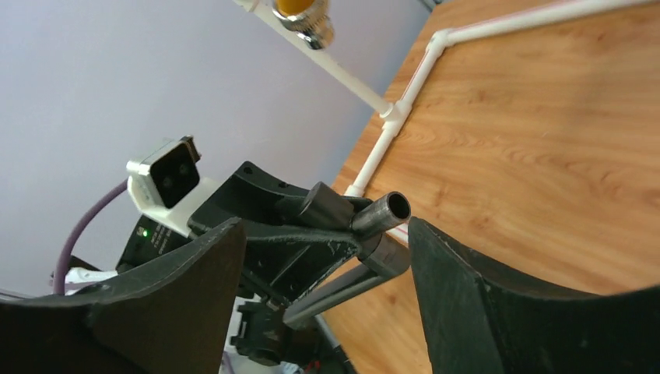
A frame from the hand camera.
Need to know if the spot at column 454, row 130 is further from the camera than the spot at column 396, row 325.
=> Yep.
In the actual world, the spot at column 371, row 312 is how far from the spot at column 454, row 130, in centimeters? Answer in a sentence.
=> As the crow flies, the spot at column 371, row 312 to the spot at column 454, row 130 is 32.4 cm.
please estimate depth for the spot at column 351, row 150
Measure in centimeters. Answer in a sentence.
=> In camera coordinates, the spot at column 351, row 150 has a depth of 85.1 cm.
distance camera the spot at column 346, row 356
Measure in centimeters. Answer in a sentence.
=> The estimated depth of the spot at column 346, row 356 from the camera is 51.8 cm.
